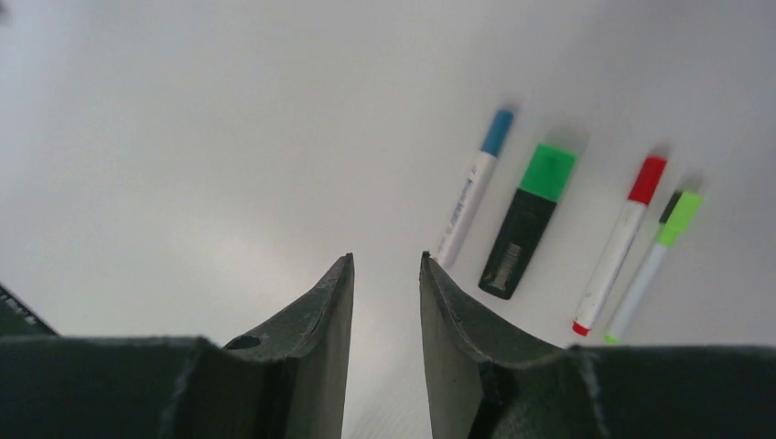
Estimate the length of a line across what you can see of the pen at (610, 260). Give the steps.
Real span ≈ 12.3 cm
Edges: (577, 333), (659, 155)
Span in pixels = √((659 − 577)² + (333 − 155)²) = 196 px
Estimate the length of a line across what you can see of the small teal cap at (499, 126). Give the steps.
Real span ≈ 3.0 cm
Edges: (488, 153), (507, 110)
Span in pixels = √((507 − 488)² + (153 − 110)²) = 47 px
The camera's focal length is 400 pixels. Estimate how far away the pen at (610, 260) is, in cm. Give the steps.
Distance from the camera = focal length × real span / span in pixels = 400 × 12.3 / 196 = 25.1 cm
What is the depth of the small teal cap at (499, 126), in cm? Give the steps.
Distance from the camera = focal length × real span / span in pixels = 400 × 3.0 / 47 = 25.5 cm
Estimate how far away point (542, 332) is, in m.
0.272
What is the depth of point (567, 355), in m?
0.035
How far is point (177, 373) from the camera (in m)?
0.032
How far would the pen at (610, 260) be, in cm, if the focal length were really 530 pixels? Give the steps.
Distance from the camera = focal length × real span / span in pixels = 530 × 12.3 / 196 = 33.3 cm
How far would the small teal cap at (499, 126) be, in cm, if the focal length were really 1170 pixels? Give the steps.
Distance from the camera = focal length × real span / span in pixels = 1170 × 3.0 / 47 = 74.7 cm
